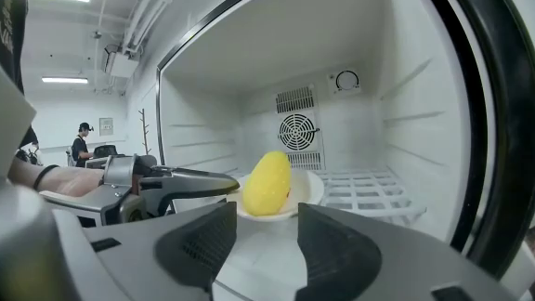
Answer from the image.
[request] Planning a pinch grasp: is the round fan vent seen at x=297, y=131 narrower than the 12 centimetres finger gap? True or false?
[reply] True.
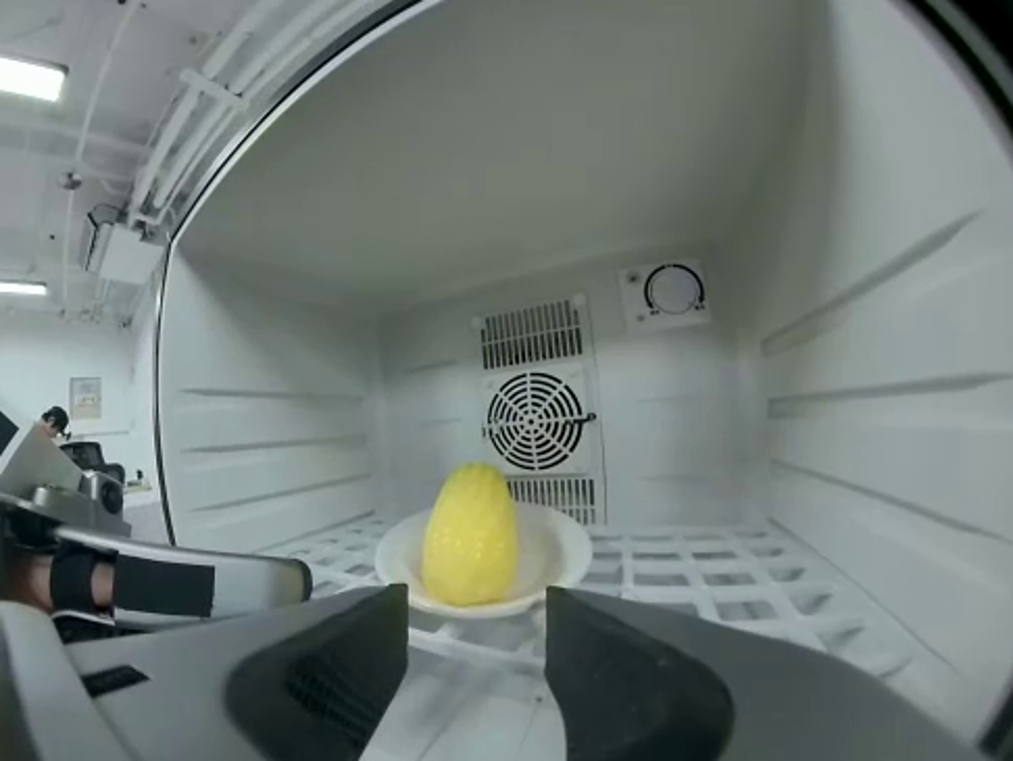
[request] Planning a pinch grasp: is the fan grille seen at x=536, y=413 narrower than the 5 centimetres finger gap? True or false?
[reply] False.
